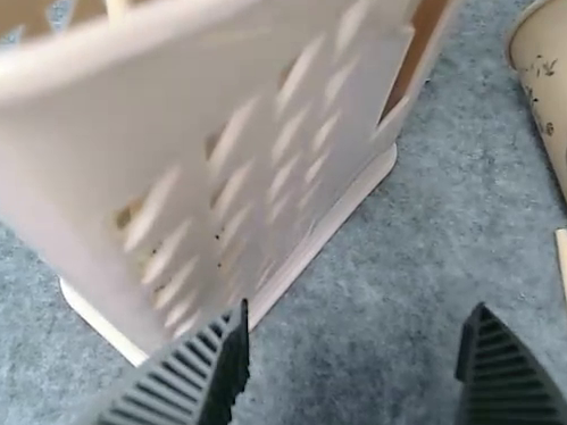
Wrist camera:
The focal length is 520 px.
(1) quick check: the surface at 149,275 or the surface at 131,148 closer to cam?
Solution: the surface at 131,148
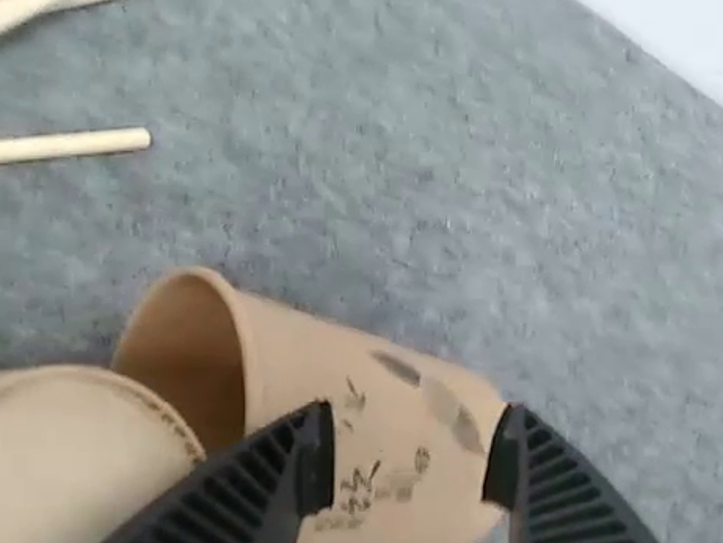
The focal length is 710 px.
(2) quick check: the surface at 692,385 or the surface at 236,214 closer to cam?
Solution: the surface at 236,214
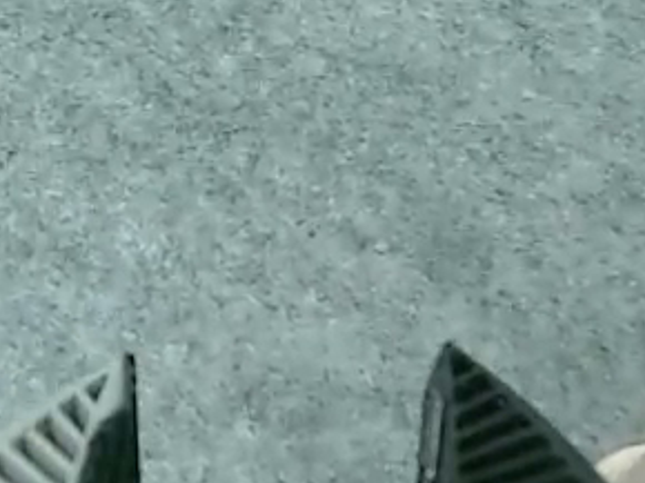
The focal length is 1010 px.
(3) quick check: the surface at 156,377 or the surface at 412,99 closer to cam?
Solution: the surface at 156,377
